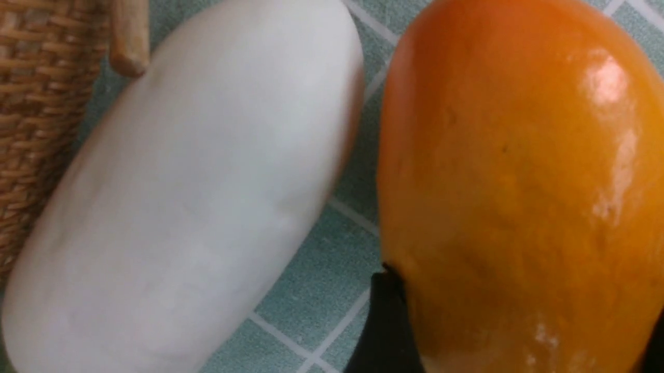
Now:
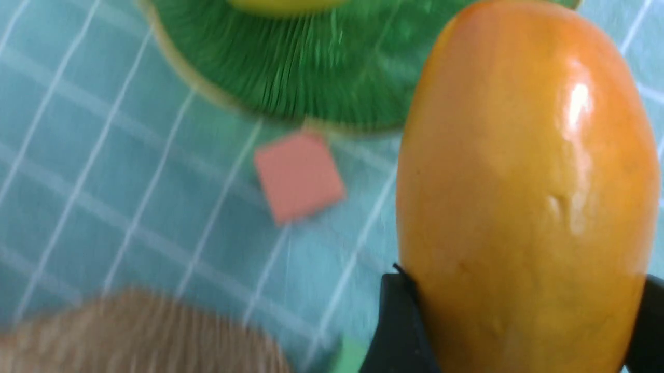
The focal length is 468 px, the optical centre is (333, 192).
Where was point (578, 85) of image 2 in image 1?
moved
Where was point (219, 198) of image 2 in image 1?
out of view
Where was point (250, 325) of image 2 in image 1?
out of view
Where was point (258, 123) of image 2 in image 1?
out of view
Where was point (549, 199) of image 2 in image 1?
moved
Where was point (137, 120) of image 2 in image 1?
out of view
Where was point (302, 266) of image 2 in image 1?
out of view
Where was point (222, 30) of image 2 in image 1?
out of view
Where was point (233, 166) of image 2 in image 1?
out of view
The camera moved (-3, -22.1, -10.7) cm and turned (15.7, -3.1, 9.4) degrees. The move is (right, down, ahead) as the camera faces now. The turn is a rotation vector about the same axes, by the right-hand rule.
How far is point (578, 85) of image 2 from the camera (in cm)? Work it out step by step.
Same point in image 1: it moved, so can't triangulate
Depth ≈ 8.5 cm
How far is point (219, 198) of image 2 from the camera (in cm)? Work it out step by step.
Same point in image 1: out of view, so can't triangulate
Depth ≈ 27.3 cm
